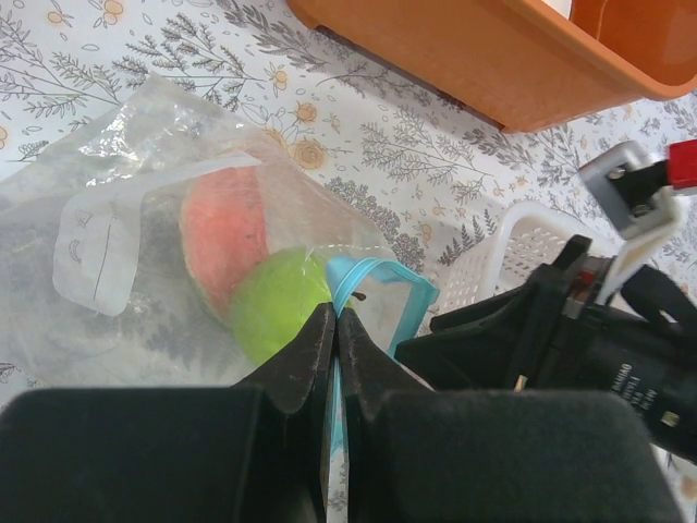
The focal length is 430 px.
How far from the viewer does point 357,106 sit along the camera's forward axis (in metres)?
0.414

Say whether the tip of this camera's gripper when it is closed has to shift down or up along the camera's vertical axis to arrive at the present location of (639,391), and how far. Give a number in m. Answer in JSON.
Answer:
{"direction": "down", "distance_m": 0.040}

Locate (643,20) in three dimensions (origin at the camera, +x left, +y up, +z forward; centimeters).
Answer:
(-30.8, 24.9, 42.9)

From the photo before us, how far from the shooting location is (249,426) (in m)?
0.032

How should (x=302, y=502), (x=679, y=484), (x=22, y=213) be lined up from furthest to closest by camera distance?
1. (x=679, y=484)
2. (x=22, y=213)
3. (x=302, y=502)

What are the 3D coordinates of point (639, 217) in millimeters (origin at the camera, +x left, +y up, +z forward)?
(-132, 21, 185)

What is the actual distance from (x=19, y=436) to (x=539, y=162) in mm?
565

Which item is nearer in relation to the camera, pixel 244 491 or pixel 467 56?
pixel 244 491

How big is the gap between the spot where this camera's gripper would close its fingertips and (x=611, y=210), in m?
0.137

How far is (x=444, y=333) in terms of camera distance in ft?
0.817

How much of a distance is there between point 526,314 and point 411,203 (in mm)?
245

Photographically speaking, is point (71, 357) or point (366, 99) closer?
point (71, 357)

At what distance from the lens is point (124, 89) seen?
0.330 metres

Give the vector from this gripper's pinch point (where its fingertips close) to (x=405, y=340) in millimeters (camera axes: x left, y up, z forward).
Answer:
(-44, -31, 127)

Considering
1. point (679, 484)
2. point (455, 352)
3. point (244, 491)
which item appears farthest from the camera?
point (679, 484)

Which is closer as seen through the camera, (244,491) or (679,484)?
(244,491)

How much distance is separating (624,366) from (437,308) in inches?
9.48

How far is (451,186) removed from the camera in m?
0.455

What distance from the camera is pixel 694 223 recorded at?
25.25 inches

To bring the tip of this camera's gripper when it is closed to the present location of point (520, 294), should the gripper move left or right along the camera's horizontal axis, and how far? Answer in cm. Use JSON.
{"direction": "right", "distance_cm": 8.8}

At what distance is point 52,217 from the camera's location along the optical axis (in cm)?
30.5

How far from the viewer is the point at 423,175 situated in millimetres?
440

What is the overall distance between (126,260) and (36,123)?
4.55 inches

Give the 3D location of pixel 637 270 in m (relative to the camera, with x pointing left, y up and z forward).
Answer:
(-0.137, -0.002, 0.194)

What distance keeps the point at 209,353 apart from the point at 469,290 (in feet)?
0.740

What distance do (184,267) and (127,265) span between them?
41 mm

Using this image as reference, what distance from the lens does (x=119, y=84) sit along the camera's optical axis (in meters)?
0.329
